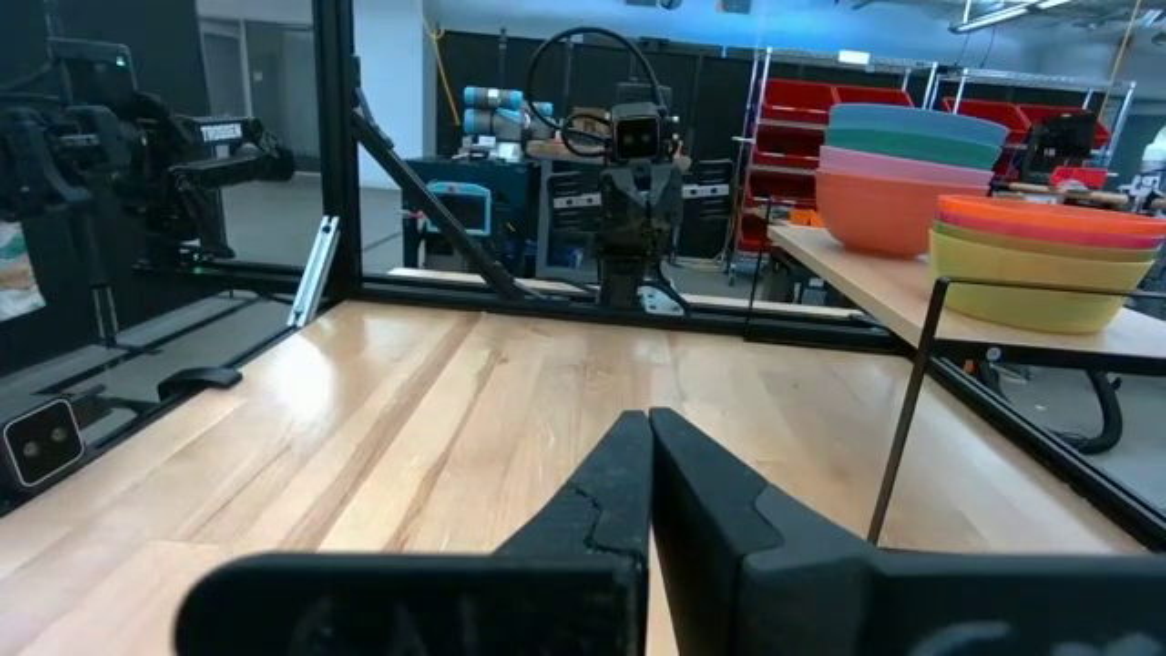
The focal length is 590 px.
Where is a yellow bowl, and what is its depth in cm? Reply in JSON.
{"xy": [1026, 308], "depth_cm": 33.1}
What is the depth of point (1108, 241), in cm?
31.5
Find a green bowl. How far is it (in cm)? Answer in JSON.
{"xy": [900, 144], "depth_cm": 47.7}
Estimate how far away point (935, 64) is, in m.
3.96
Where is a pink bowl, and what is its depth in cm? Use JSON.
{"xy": [851, 163], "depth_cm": 50.7}
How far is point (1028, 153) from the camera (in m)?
3.67
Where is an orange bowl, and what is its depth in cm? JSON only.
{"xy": [877, 210], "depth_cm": 50.4}
